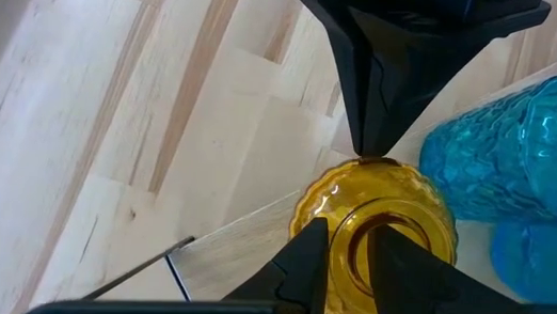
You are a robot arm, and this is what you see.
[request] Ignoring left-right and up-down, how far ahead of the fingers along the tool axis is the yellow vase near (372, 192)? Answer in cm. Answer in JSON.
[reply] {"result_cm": 0.7}
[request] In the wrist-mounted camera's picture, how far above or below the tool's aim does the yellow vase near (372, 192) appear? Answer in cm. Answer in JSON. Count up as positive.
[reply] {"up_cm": 1.1}
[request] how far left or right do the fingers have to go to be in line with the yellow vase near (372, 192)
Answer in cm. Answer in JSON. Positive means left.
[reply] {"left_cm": -0.7}
